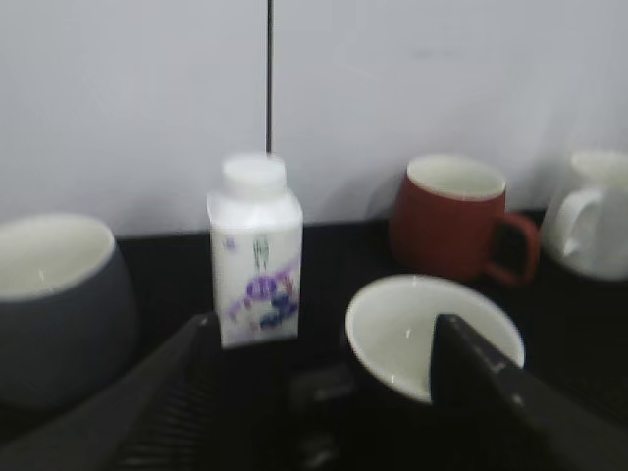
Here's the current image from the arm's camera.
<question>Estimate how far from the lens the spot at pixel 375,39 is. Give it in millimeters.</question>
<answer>approximately 393 mm</answer>
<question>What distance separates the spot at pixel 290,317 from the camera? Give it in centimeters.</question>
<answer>approximately 31.9 cm</answer>
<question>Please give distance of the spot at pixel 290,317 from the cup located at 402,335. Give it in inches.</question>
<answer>approximately 3.6 in</answer>
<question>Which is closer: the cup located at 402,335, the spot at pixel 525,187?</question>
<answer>the cup located at 402,335</answer>
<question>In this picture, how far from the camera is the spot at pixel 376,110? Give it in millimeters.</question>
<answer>approximately 422 mm</answer>
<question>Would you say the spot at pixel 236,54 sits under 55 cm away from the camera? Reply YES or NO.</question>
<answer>YES</answer>
